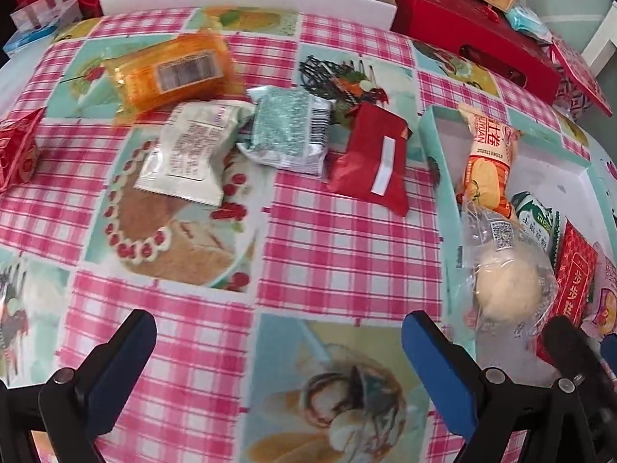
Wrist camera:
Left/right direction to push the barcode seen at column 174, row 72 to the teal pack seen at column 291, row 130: right.
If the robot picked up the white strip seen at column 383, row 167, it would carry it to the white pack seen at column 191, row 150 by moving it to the left in the frame.
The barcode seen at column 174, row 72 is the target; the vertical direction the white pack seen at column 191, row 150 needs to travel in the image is up.
